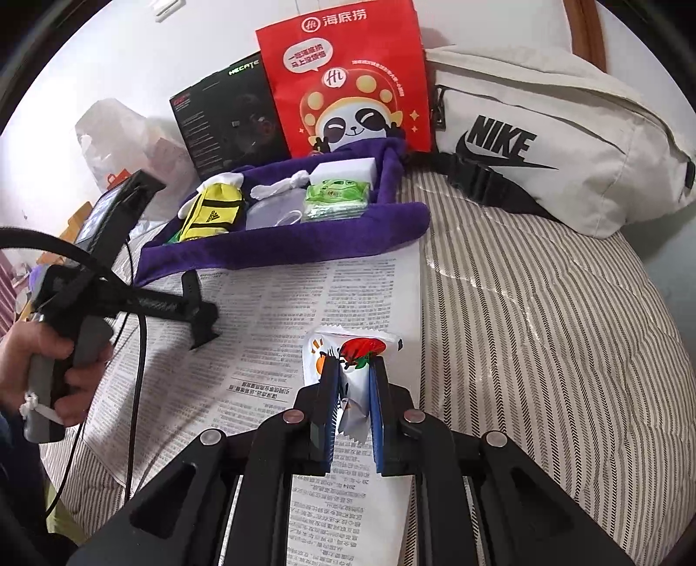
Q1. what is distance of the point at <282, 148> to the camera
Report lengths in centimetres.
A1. 38.6

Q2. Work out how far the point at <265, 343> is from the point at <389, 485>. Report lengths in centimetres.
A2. 13.1

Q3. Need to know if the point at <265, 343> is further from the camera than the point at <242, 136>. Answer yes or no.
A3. no

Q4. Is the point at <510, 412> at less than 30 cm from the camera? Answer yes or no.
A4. yes

